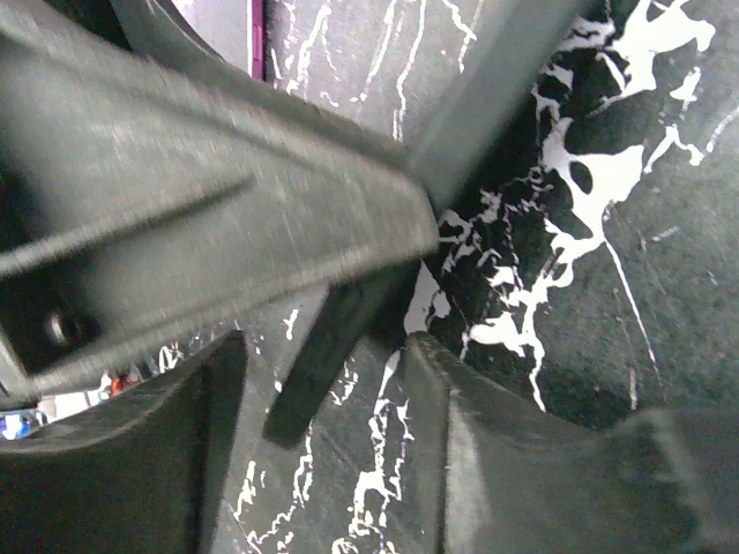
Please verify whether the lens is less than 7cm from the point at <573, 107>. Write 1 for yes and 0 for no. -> 0
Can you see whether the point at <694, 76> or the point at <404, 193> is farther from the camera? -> The point at <694, 76>.
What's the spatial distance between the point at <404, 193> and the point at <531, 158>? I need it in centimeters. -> ~6.9cm.
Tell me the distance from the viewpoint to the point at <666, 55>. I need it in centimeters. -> ~11.7cm.
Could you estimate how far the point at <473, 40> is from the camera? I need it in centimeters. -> ~15.7cm.
